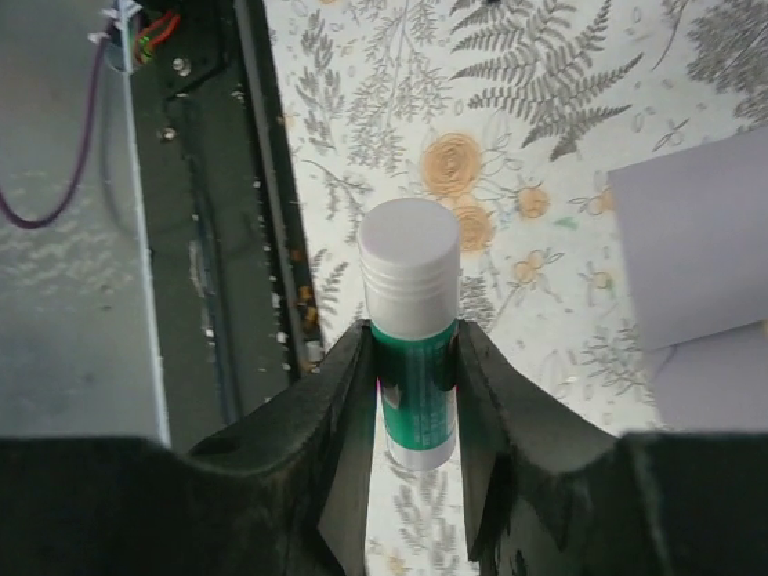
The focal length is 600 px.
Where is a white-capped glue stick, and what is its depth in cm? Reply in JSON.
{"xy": [408, 234], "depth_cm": 11.5}
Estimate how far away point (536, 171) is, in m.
0.332
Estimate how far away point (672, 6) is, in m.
0.308
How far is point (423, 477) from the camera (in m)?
0.341
